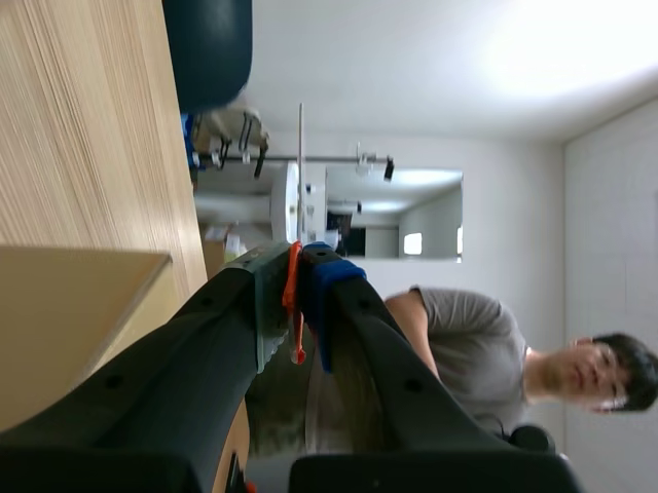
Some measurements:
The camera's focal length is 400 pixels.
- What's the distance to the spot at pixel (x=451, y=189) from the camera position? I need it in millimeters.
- About 2576 millimeters.
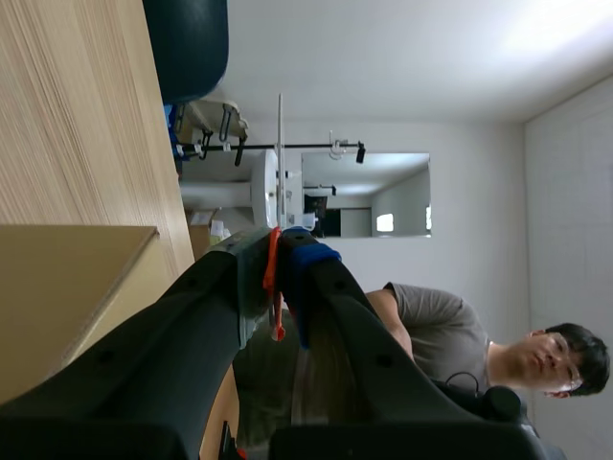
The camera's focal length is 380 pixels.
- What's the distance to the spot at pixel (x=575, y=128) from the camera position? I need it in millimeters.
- About 2016 millimeters.
